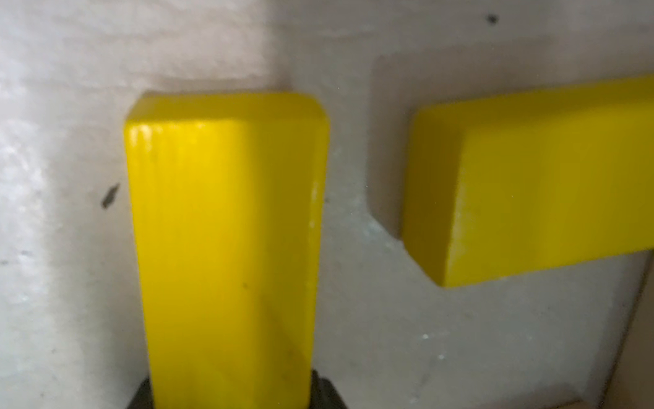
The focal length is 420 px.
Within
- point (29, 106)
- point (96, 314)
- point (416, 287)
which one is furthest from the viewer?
point (416, 287)

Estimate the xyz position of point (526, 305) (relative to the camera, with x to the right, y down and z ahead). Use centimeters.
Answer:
(4.7, 2.3, 11.9)

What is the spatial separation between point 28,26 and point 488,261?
0.087 meters

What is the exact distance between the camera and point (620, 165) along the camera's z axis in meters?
0.086

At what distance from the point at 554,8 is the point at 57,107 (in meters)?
0.089

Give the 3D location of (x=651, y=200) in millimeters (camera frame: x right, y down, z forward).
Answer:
(58, -1, 93)

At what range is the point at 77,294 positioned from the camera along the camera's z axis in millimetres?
75

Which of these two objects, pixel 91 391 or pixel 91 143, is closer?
pixel 91 143

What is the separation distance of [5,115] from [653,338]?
156 mm

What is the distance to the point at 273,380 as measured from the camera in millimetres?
80

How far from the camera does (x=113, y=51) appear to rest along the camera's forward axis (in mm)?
59

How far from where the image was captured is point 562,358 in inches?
5.23

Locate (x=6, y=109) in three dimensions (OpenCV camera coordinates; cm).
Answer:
(-5.1, -1.4, 5.7)

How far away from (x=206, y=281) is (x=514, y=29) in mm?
70

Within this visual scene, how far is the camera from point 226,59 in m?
0.066

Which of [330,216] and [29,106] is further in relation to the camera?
[330,216]

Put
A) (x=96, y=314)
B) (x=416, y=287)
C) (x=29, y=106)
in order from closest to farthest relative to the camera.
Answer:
1. (x=29, y=106)
2. (x=96, y=314)
3. (x=416, y=287)

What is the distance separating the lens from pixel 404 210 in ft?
0.298

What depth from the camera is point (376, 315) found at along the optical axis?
0.340ft

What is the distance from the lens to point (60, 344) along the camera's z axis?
78 mm

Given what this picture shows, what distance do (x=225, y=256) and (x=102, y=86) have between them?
0.033 m

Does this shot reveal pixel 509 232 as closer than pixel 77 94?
No

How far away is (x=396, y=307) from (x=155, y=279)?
59 mm
